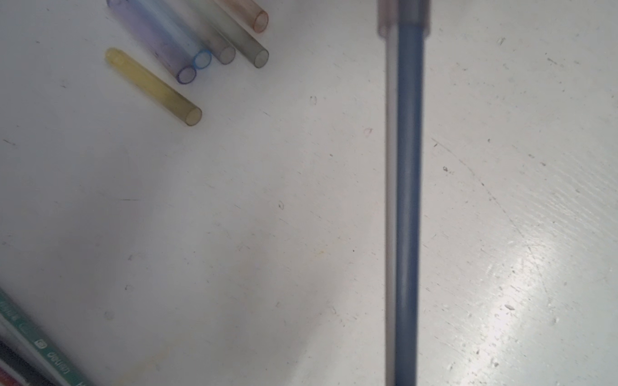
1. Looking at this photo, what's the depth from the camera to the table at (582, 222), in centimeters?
About 14.3 cm.
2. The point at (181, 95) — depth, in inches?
About 7.2 in.
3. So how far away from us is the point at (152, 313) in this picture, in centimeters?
About 17.5 cm.
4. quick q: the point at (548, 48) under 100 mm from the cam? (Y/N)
N.
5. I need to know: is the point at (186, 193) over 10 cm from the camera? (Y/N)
Y.
